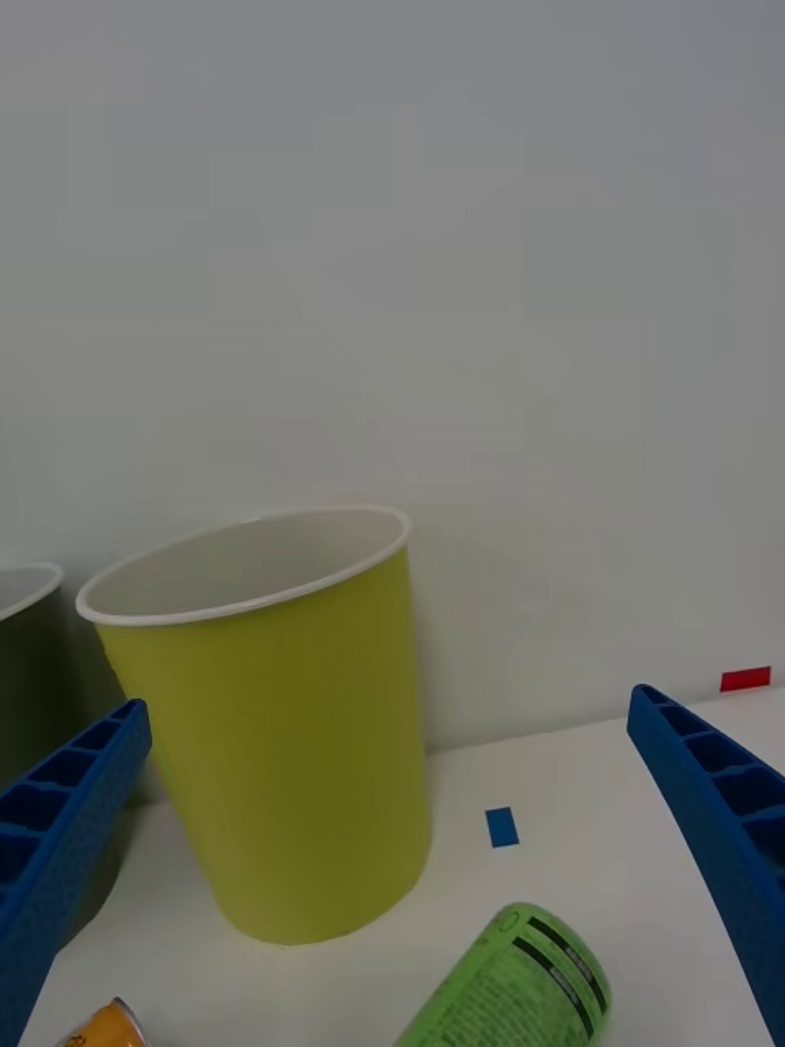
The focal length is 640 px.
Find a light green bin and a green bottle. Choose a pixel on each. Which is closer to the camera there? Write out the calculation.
Light green bin: pixel (287, 720), depth ≈ 33.8 cm
Green bottle: pixel (515, 982), depth ≈ 27.4 cm
Comparison: 27.4 < 33.8
Closer: green bottle
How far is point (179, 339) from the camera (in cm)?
45.1
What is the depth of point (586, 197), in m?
0.443
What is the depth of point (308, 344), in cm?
45.8
